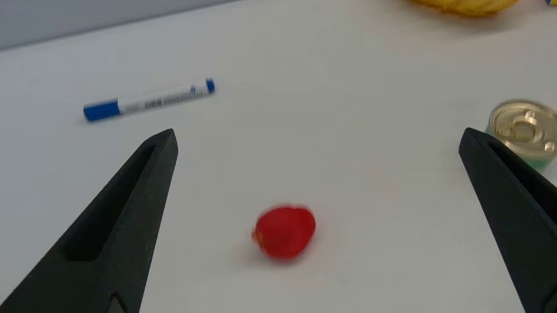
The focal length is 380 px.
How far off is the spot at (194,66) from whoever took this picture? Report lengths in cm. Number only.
46.9
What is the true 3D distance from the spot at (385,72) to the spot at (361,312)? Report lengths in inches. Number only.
10.5
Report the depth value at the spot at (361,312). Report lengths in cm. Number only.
27.9
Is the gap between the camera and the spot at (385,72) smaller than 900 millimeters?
Yes
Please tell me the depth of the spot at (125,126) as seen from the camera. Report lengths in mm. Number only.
420
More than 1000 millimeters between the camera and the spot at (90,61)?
No
